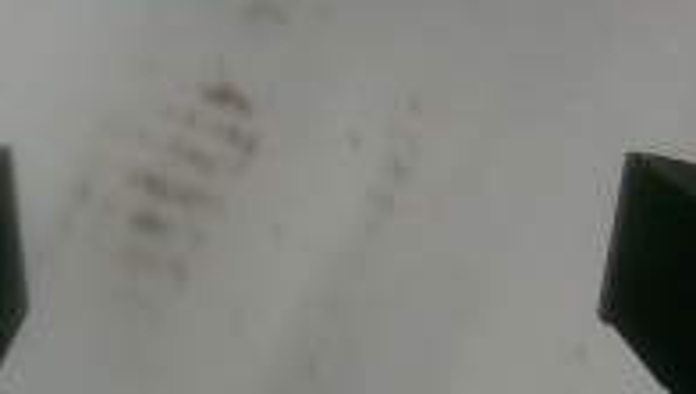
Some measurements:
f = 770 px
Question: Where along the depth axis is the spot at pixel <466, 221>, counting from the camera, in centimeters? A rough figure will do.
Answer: 22 centimeters

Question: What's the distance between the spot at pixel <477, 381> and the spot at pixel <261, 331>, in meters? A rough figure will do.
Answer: 0.06 meters

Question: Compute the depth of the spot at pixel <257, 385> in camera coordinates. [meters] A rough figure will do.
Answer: 0.20 meters

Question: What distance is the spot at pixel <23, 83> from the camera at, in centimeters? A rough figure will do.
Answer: 22 centimeters

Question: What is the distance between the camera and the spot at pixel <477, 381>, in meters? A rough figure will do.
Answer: 0.21 meters

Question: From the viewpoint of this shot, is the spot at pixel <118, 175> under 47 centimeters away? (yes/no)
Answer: yes

